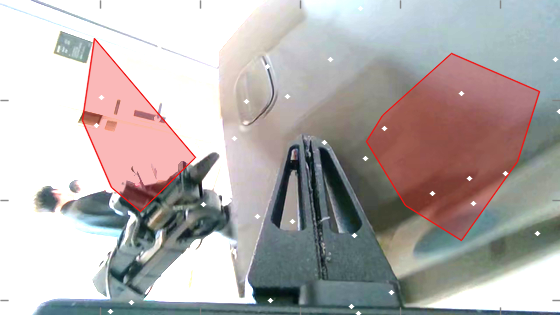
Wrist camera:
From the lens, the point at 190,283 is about 92.7 cm away.
